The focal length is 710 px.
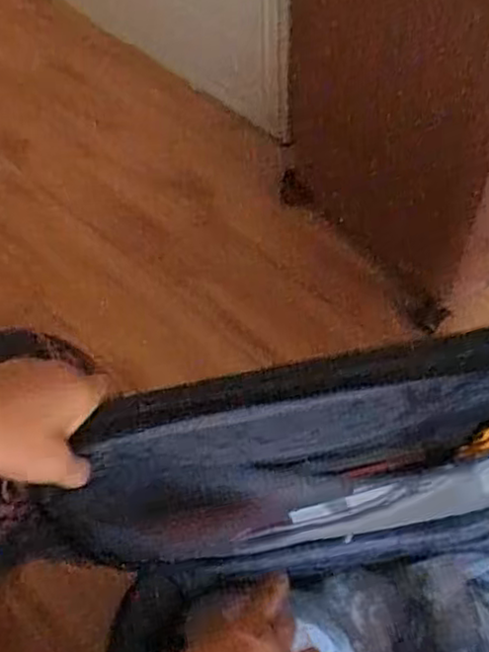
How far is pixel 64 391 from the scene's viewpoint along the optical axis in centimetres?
42.8

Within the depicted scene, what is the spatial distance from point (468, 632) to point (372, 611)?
0.357 feet

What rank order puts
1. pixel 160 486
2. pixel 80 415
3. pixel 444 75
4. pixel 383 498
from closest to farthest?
1. pixel 80 415
2. pixel 160 486
3. pixel 383 498
4. pixel 444 75

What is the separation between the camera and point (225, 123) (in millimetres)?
1317

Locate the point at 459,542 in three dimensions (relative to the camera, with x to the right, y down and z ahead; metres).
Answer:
(0.227, 0.229, 0.732)

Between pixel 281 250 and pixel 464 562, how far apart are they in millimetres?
585

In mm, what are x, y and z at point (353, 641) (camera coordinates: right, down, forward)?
(115, 335, 730)

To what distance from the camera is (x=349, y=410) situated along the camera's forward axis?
463 mm

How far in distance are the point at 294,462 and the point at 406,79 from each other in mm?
574

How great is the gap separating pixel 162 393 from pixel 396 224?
68.8cm

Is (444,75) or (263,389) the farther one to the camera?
(444,75)

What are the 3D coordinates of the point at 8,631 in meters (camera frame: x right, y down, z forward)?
(-0.294, 0.381, 0.861)

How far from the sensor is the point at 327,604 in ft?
2.547

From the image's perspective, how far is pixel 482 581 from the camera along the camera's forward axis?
0.731 meters

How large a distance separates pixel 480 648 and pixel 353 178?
2.161 ft

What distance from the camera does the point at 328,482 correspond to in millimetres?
574

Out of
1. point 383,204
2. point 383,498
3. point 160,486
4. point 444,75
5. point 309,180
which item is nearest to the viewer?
point 160,486

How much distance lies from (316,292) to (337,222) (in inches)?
4.59

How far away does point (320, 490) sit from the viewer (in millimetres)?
585

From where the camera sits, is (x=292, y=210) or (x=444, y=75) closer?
(x=444, y=75)

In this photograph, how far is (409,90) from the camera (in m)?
0.890

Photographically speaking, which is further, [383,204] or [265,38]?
[265,38]

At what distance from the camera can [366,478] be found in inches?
23.08
